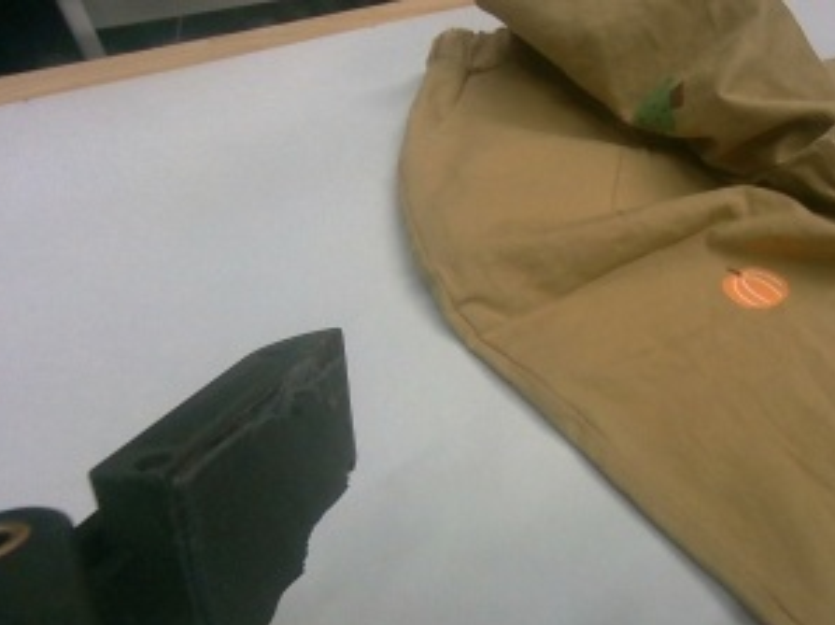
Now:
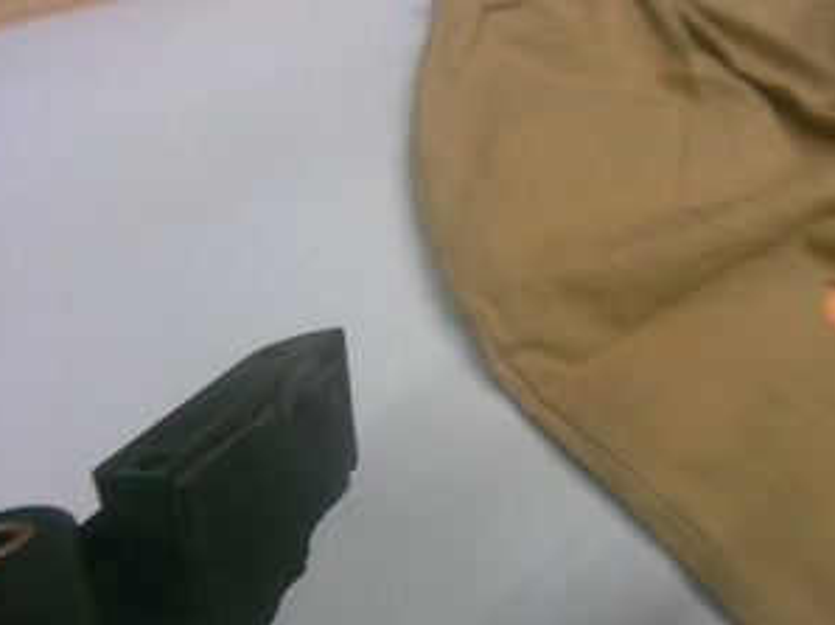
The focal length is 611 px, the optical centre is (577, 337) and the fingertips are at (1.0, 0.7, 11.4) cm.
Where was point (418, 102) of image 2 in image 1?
[407, 137]
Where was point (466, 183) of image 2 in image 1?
[437, 189]
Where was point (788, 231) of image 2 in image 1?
[691, 228]
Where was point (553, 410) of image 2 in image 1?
[491, 346]
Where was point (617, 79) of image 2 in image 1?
[564, 124]
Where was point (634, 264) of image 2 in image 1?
[563, 243]
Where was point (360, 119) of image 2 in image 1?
[360, 152]
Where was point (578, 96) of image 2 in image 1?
[532, 134]
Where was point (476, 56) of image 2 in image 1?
[457, 108]
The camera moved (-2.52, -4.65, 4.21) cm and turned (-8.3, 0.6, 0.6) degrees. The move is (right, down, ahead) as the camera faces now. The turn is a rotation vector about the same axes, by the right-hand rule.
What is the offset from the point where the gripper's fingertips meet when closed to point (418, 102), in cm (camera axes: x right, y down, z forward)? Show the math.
Same point in image 1: (407, 137)
Lens distortion: small
With the camera's turn undone = (407, 137) rotated by (8.3, -0.6, -0.6) degrees = (387, 35)
Shift in y = 35 − 102 = -67 px
Pixels from centre = 35 − 337 = -302 px
Depth = (focal length × move down − pixels from centre × move ahead) / shift = (611 × (-4.65) − (-302) × 4.21) / (-67) = (-2841.15 − (-1271.42)) / (-67) = -1569.73 / (-67) = 23.4 cm
Right of the camera = (x − centre x) × depth / focal length = (418 − 577) × 23.4 / 611 = -6.1 cm
Down from the camera = (y − centre y) × depth / focal length = (102 − 337) × 23.4 / 611 = -9.0 cm
From the fingertips = (right, down, depth) − fingertips = (-6.1, -9.0, 23.4) − (1.0, 0.7, 11.4) = (-7.1, -9.7, 12.0) cm
Between the fingers? no
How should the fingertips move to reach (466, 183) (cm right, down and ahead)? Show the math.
Same point in image 1: (437, 189)
Lens distortion: small
With the camera's turn undone = (437, 189) rotated by (8.3, -0.6, -0.6) degrees = (421, 92)
Shift in y = 92 − 183 = -91 px
Pixels from centre = 92 − 337 = -245 px
Depth = (focal length × move down − pixels from centre × move ahead) / shift = (611 × (-4.65) − (-245) × 4.21) / (-91) = (-2841.15 − (-1031.45)) / (-91) = -1809.7 / (-91) = 19.9 cm
Right of the camera = (x − centre x) × depth / focal length = (466 − 577) × 19.9 / 611 = -3.6 cm
Down from the camera = (y − centre y) × depth / focal length = (183 − 337) × 19.9 / 611 = -5.0 cm
From the fingertips = (right, down, depth) − fingertips = (-3.6, -5.0, 19.9) − (1.0, 0.7, 11.4) = (-4.6, -5.7, 8.5) cm
Between the fingers? no
